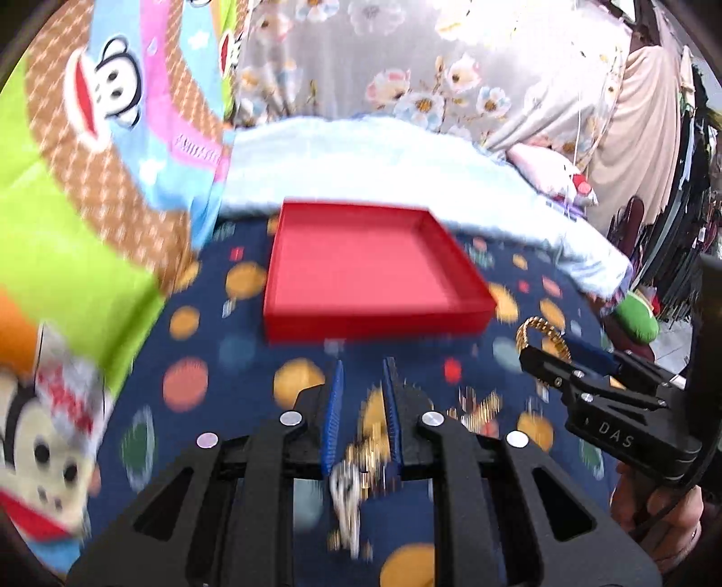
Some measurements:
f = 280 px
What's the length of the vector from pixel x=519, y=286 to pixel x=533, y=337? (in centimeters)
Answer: Roughly 11.5cm.
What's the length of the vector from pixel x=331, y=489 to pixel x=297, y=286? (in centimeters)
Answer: Roughly 22.7cm.
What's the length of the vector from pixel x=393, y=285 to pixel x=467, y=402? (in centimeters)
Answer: Roughly 17.6cm.
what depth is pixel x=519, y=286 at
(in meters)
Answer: Around 0.401m.
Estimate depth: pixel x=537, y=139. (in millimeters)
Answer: About 967mm from the camera.
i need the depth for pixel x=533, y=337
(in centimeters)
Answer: Maybe 31.5cm.
